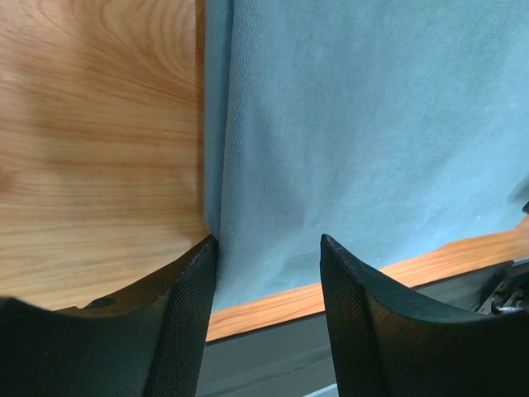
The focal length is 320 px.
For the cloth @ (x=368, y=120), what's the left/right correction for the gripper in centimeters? Right by 4.3 cm.
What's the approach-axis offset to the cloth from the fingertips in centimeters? 3.5 cm.
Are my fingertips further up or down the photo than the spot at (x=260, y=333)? Up.
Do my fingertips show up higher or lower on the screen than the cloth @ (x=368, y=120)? Lower.
